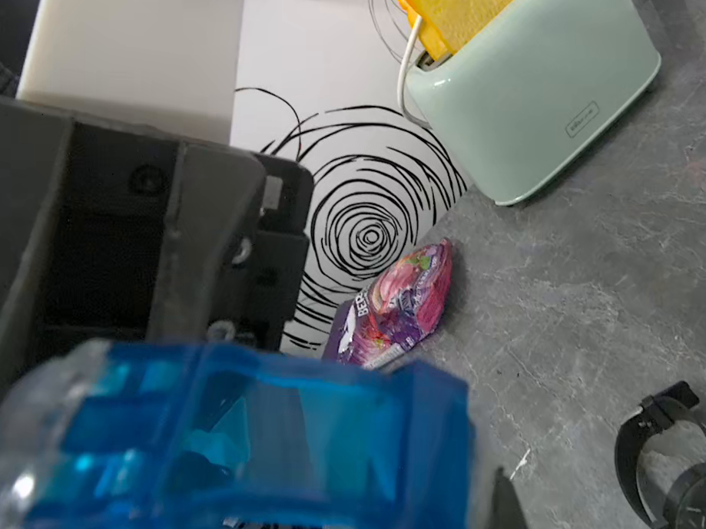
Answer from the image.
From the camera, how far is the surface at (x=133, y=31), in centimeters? 13.3 centimeters
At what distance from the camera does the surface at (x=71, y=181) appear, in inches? 5.0 inches
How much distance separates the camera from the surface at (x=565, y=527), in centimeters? 29.8 centimeters
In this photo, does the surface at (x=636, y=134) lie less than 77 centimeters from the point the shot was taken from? yes
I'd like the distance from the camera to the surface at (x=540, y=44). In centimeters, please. 42.4 centimeters
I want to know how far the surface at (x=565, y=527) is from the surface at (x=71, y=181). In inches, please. 11.8 inches
